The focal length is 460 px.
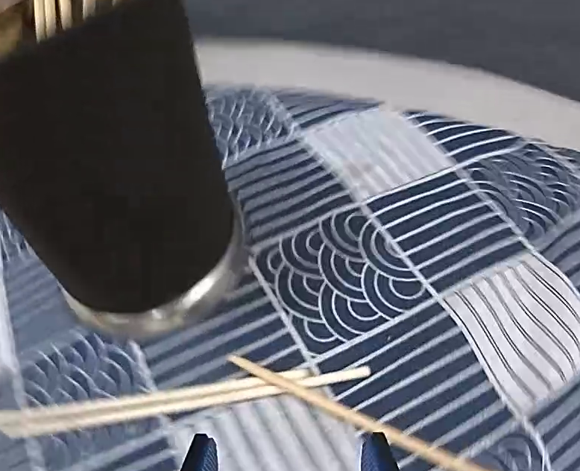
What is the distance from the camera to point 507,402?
0.191 metres

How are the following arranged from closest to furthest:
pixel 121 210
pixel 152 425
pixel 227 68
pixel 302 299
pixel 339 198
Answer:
pixel 121 210 → pixel 152 425 → pixel 302 299 → pixel 339 198 → pixel 227 68

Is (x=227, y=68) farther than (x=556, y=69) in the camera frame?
Yes

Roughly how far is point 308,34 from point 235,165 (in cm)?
15.8

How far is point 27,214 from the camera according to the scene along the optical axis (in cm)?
16.4

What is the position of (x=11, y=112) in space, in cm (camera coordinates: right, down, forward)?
(-8.6, -4.4, 12.3)

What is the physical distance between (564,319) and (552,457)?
77 millimetres

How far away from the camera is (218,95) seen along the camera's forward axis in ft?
1.156

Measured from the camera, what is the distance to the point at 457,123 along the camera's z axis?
1.038 ft

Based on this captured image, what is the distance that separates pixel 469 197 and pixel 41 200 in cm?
23.4

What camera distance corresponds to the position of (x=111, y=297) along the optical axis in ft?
0.693

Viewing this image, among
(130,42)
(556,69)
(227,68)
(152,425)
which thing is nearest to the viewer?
(130,42)

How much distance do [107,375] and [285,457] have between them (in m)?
0.101

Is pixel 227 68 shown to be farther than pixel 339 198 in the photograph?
Yes

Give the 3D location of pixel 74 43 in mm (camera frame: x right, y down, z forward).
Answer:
(-62, -60, 118)

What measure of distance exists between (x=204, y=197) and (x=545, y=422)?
193 mm

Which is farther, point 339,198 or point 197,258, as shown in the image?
point 339,198

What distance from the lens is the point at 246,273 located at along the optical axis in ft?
0.811

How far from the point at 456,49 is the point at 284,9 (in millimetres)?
144

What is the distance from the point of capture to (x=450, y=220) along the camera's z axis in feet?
0.855

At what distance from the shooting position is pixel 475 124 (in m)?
0.318

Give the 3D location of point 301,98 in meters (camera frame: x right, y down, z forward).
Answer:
(0.009, -0.106, 0.341)

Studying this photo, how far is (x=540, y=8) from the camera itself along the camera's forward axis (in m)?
0.279
